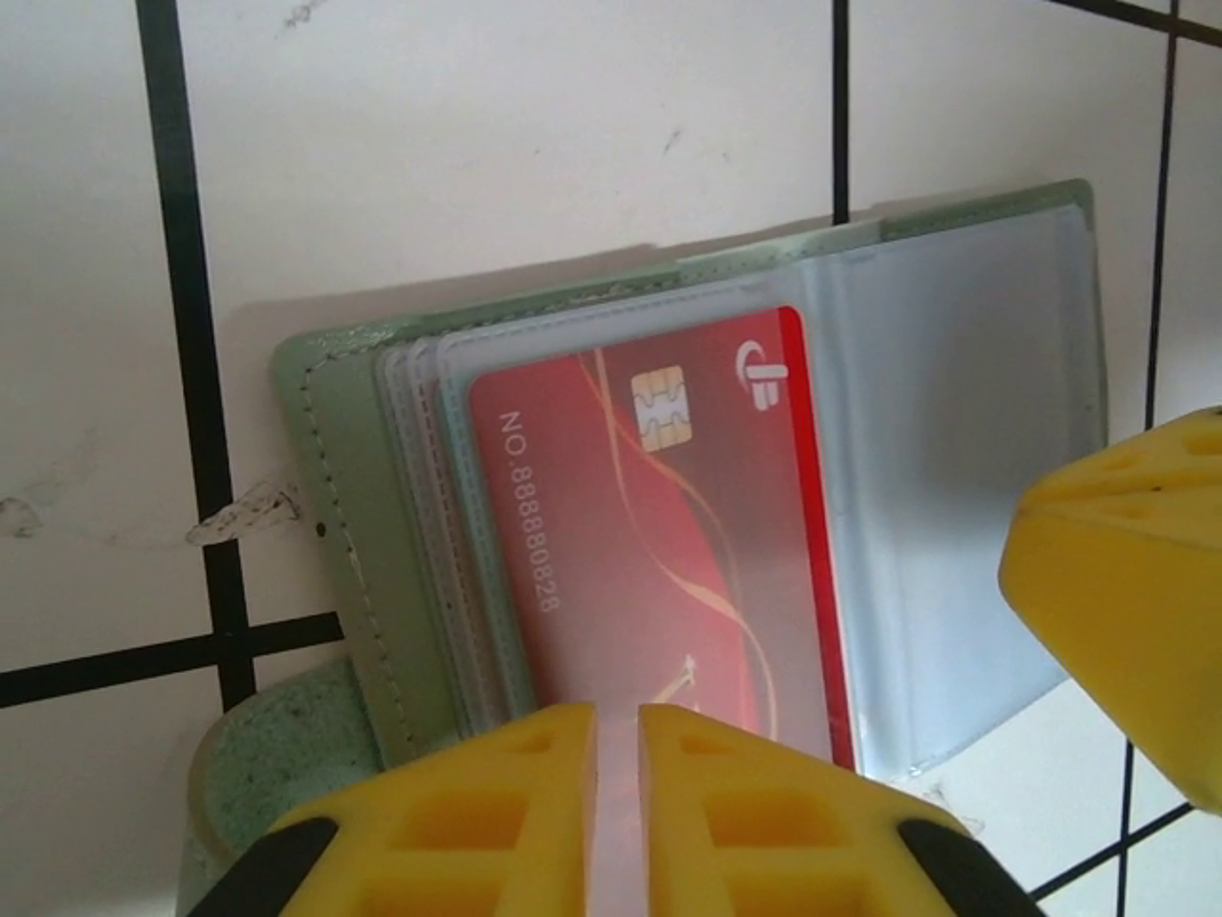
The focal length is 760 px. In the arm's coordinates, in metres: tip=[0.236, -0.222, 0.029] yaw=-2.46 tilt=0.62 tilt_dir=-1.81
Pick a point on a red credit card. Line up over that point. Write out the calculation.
Red credit card: at (650, 554)
Where the gripper would land: (576, 704)
Offset right in the image ≈ 0.011 m
Offset up in the image ≈ 0.020 m
Image right, in the arm's axes = (cos(yaw), sin(yaw)) = (cos(-2.46), sin(-2.46)) = (-0.777, -0.630)
Image up, in the arm's axes = (-sin(yaw), cos(yaw)) = (0.630, -0.777)
Move = offset right × image right + offset up × image up = 0.011 × (-0.777, -0.630) + 0.020 × (0.630, -0.777) = (0.004, -0.022) m
New position = tip + move = (0.236, -0.222) + (0.004, -0.022) = (0.240, -0.244) m
Length of the move = √(0.004² + (-0.022)²) = 0.022 m
Lined up before the move (within 0.02 m)? 0.022 ≥ 0.02, so no
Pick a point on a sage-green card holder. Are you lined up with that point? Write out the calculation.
Sage-green card holder: at (344, 501)
Where the gripper would land: (576, 704)
Offset right in the image ≈ -0.028 m
Offset up in the image ≈ 0.029 m
Image right, in the arm's axes = (cos(yaw), sin(yaw)) = (cos(-2.46), sin(-2.46)) = (-0.777, -0.630)
Image up, in the arm's axes = (-sin(yaw), cos(yaw)) = (0.630, -0.777)
Move = offset right × image right + offset up × image up = -0.028 × (-0.777, -0.630) + 0.029 × (0.630, -0.777) = (0.040, -0.005) m
New position = tip + move = (0.236, -0.222) + (0.040, -0.005) = (0.276, -0.227) m
Length of the move = √(0.040² + (-0.005)²) = 0.040 m
Lined up (within 0.02 m)? 0.040 ≥ 0.02, so no
